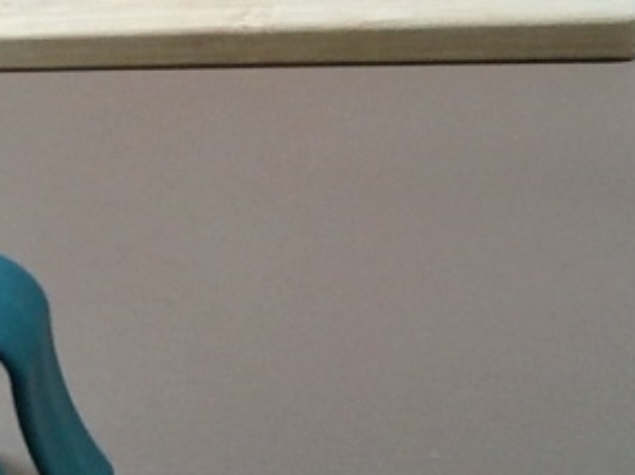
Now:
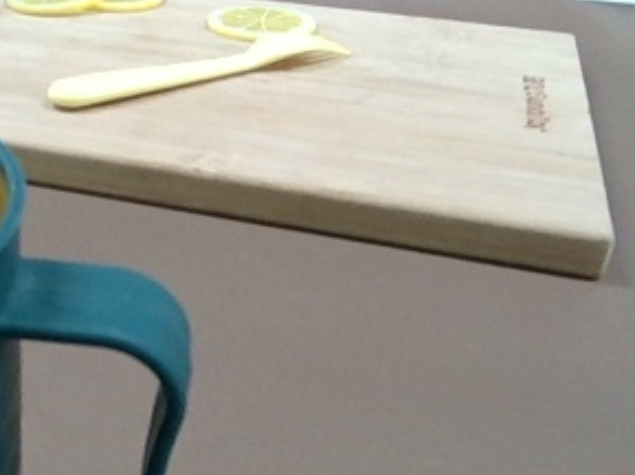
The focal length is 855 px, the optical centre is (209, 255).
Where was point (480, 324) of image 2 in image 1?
[524, 118]
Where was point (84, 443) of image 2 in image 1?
[191, 271]
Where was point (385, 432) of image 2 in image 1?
[446, 221]
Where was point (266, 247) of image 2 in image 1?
[320, 85]
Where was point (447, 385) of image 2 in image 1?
[498, 175]
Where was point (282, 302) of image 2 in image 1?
[341, 130]
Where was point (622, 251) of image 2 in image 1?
out of view
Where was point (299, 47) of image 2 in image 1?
out of view
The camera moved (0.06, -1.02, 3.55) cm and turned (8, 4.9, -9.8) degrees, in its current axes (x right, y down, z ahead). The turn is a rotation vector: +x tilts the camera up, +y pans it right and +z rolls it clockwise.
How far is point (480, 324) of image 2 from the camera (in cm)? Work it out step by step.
Match in image 1: (524, 118)
Lens distortion: small
With the camera's turn undone = (524, 118) rotated by (-8, -4.9, 9.8) degrees = (449, 287)
Parallax in y = 287 − 324 = -37 px
Pixels from centre = 287 − 255 = 32 px
Depth = (focal length × move down − pixels from centre × move ahead) / parallax = (855 × (-1.02) − 32 × 3.55) / (-37) = (-872.1 − 113.6) / (-37) = -985.7 / (-37) = 26.6 cm
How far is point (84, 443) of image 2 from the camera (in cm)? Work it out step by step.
Match in image 1: (191, 271)
Lens distortion: small
With the camera's turn undone = (191, 271) rotated by (-8, -4.9, 9.8) degrees = (104, 382)
Parallax in y = 382 − 443 = -61 px
Pixels from centre = 382 − 255 = 127 px
Depth = (focal length × move down − pixels from centre × move ahead) / parallax = (855 × (-1.02) − 127 × 3.55) / (-61) = (-872.1 − 450.85) / (-61) = -1322.95 / (-61) = 21.7 cm
